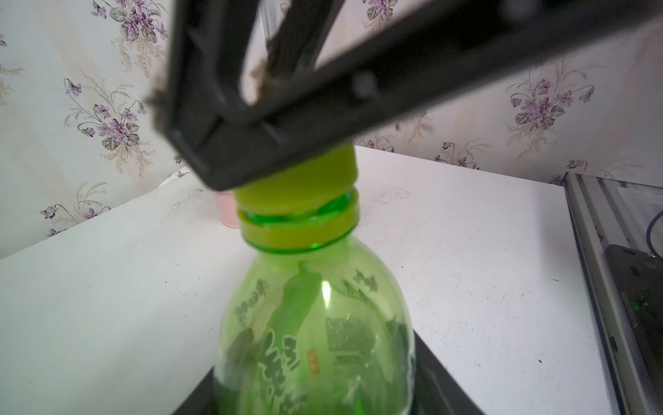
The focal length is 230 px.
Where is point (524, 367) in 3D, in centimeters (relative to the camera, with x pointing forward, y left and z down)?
(20.9, -17.8, 13.7)

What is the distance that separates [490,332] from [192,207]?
47.5 cm

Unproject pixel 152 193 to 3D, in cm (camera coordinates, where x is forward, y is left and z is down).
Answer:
(48.4, 36.5, -2.3)

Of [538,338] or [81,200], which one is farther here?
[81,200]

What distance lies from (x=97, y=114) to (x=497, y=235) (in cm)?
70.7

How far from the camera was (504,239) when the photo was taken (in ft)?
1.090

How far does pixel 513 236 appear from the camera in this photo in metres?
0.335

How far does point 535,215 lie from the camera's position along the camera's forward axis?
14.50 inches

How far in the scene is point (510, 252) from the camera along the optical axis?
0.312 metres

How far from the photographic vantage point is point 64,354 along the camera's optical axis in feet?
0.774

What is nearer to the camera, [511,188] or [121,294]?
[121,294]

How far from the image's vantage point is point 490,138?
0.516 meters

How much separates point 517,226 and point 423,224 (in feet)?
0.452

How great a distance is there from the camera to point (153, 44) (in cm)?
47.2

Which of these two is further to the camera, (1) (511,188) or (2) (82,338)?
(1) (511,188)

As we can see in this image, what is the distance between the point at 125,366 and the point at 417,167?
0.533 metres

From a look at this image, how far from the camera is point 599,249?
307 mm
